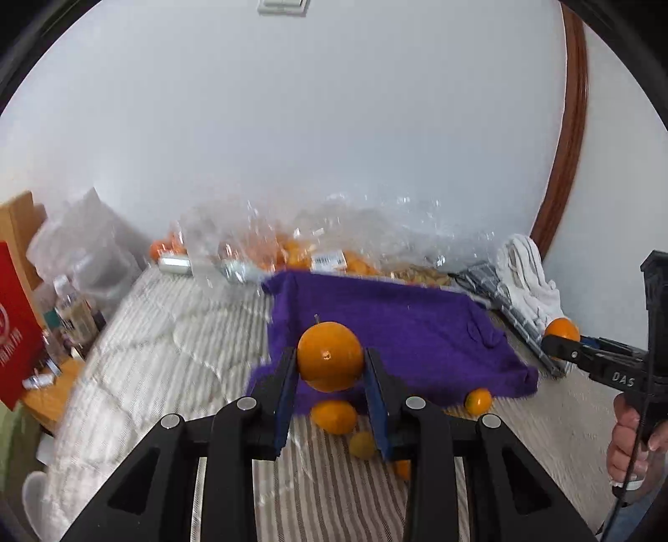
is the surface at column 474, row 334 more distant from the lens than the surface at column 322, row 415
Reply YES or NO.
YES
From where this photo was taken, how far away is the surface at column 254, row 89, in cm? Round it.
33 cm
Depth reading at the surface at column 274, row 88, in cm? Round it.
34 cm
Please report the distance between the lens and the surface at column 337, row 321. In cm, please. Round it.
34 cm
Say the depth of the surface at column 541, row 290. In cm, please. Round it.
38 cm
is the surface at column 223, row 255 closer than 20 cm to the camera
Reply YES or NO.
NO
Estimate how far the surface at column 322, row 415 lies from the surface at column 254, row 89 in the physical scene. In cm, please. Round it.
49 cm
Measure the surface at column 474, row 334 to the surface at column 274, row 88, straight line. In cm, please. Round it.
54 cm
